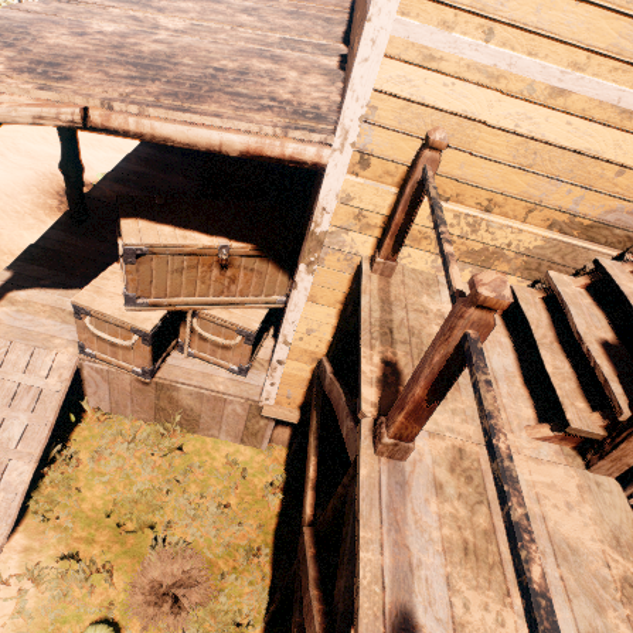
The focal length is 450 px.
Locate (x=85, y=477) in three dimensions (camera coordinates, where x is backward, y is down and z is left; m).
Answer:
(-5.23, 1.99, 2.85)

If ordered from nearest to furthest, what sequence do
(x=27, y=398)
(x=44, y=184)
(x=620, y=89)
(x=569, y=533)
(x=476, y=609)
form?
(x=476, y=609) < (x=569, y=533) < (x=620, y=89) < (x=27, y=398) < (x=44, y=184)

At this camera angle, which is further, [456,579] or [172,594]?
[172,594]

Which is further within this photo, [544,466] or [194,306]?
[194,306]

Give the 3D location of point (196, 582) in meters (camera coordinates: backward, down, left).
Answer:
(-4.40, 2.80, 1.26)

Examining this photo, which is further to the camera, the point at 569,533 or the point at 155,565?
the point at 155,565

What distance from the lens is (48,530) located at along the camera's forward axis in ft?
15.3

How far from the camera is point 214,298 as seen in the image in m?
5.40

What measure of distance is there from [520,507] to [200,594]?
14.2ft

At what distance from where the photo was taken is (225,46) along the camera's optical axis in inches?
235

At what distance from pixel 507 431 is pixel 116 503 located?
444 cm

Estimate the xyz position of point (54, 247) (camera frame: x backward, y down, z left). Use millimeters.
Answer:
(-6984, -1047, 4079)

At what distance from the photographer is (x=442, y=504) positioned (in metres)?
2.37

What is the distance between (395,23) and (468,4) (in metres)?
0.45

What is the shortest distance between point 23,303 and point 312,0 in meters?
8.98

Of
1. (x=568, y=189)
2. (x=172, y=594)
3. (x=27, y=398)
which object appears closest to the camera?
(x=568, y=189)

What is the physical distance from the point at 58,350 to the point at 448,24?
5.16m

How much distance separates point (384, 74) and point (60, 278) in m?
5.27

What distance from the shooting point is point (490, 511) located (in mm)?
2418

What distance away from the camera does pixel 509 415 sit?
10.1ft

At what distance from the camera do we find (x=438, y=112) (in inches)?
141

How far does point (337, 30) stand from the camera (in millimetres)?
7919

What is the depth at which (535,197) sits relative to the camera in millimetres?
3897
